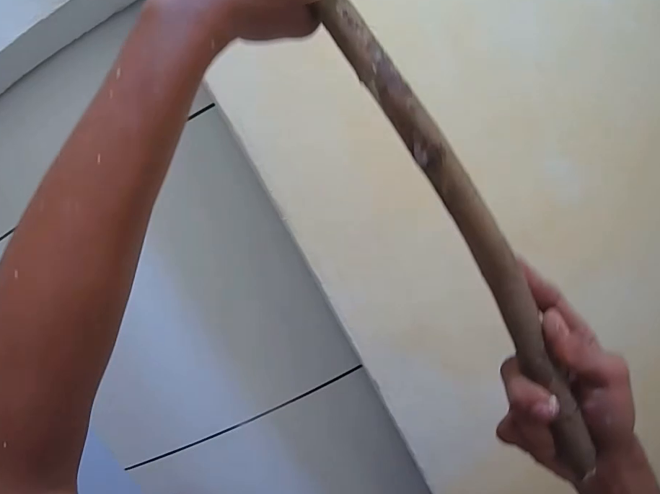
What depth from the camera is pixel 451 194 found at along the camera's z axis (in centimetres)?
23.2

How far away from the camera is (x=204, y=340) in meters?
0.551

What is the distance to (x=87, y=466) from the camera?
557 mm

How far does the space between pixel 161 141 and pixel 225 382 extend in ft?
1.450

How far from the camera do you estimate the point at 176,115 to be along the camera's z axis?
20.0 centimetres

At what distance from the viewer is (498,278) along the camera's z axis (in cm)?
23.0

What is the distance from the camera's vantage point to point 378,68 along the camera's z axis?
23.1cm

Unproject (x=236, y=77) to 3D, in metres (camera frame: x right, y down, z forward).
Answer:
(-0.092, -0.172, 0.420)

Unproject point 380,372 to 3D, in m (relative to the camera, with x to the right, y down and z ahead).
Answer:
(0.060, 0.142, 0.489)

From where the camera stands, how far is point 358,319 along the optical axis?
0.478m

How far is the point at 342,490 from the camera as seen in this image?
0.636 meters

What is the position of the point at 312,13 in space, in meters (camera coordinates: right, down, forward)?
(-0.007, -0.141, 0.243)

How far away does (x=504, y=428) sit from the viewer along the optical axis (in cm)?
24.7
